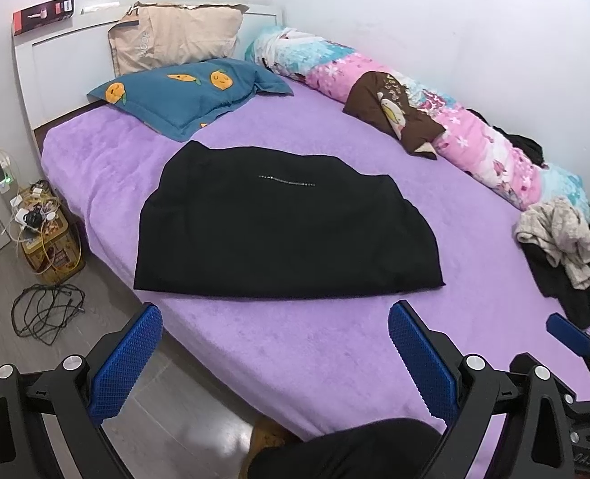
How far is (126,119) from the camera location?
26.23 inches

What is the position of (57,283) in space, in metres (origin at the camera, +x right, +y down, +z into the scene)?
(-0.827, 0.162, 0.711)

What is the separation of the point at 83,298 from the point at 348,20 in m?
1.828

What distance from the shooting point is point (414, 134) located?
35.78 inches

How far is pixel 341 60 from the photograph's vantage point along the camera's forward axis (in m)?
1.078

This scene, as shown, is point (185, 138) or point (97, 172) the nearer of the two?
point (97, 172)

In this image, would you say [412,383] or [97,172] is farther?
[97,172]

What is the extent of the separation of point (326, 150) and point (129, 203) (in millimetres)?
551

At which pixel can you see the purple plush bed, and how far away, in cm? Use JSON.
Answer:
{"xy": [322, 343], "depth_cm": 40.5}

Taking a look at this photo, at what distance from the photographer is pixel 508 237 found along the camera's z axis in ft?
2.364

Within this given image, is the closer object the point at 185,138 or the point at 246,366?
the point at 246,366

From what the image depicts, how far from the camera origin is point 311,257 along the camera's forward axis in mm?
458

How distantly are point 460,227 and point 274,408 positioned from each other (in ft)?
2.144

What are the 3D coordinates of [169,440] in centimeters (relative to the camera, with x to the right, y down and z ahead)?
(-32.5, 55.2, 55.5)

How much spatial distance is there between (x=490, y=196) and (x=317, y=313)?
2.883 feet

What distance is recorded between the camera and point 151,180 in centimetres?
54.5

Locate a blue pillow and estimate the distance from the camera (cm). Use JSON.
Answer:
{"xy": [191, 94], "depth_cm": 74.0}

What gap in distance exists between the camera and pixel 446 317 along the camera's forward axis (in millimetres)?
471

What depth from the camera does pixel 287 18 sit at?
4.391 ft
